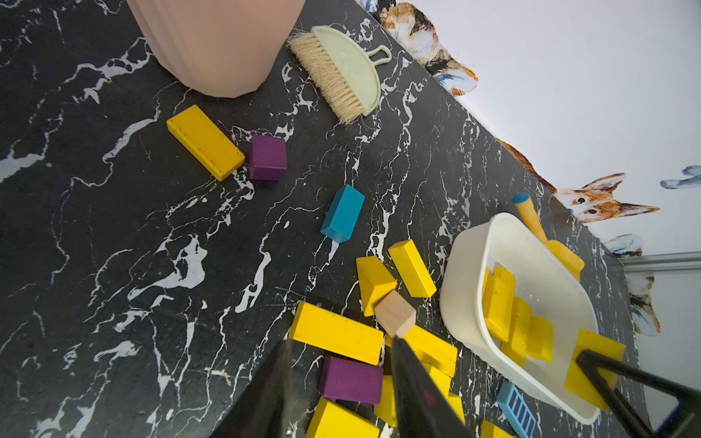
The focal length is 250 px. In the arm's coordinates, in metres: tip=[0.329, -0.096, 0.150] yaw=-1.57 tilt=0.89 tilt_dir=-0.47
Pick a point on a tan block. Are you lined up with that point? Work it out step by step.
Tan block: pixel (394, 315)
Spot straight below the gripper: (264, 320)
Gap right in the image ≈ 0.113 m
Gap up in the image ≈ 0.001 m
Image right, in the arm's axes = (cos(yaw), sin(yaw)) = (cos(-1.57), sin(-1.57)) = (0.001, -1.000)
Image up, in the arm's axes = (-sin(yaw), cos(yaw)) = (1.000, 0.001)
Move = gap right × image right + gap up × image up = 0.113 × (0.001, -1.000) + 0.001 × (1.000, 0.001) = (0.001, -0.113) m
Goal = tip + move = (0.329, -0.096) + (0.001, -0.113) = (0.330, -0.209) m
Distance to move = √(0.001² + (-0.113)²) = 0.113 m
Lined up (within 0.02 m)? 0.113 ≥ 0.02, so no
